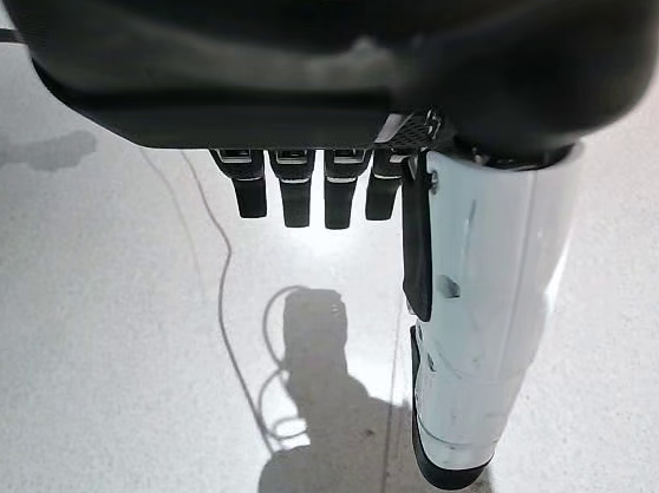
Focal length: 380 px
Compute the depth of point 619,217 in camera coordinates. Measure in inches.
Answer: Somewhere near 21.6 in.
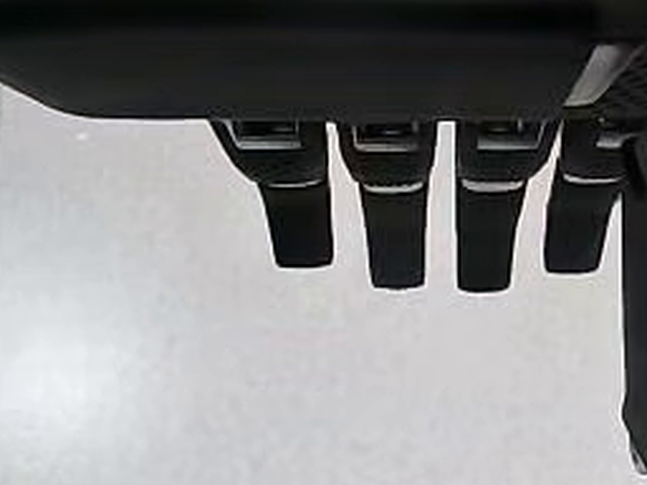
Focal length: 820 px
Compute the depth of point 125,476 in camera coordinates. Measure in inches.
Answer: Somewhere near 23.6 in.
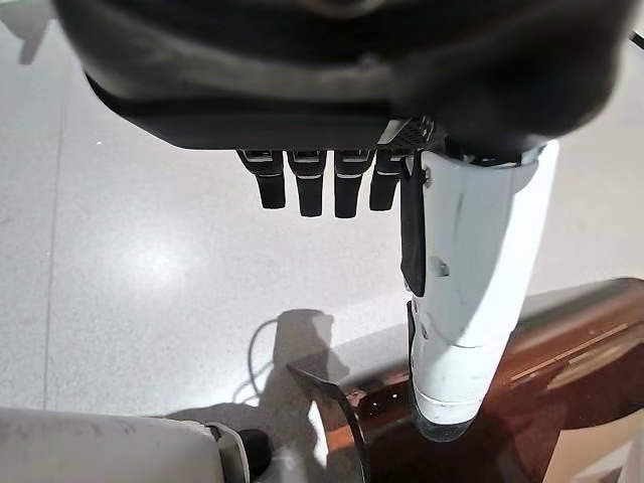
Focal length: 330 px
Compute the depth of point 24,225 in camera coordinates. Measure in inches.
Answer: Somewhere near 21.5 in.
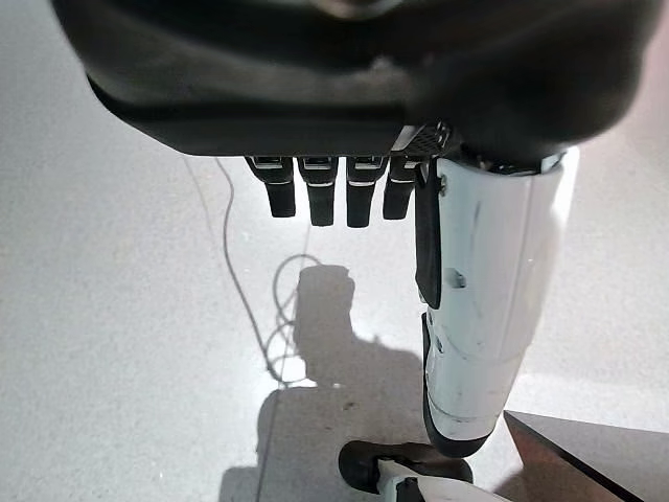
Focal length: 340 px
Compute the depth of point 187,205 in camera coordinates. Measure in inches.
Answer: Somewhere near 22.2 in.
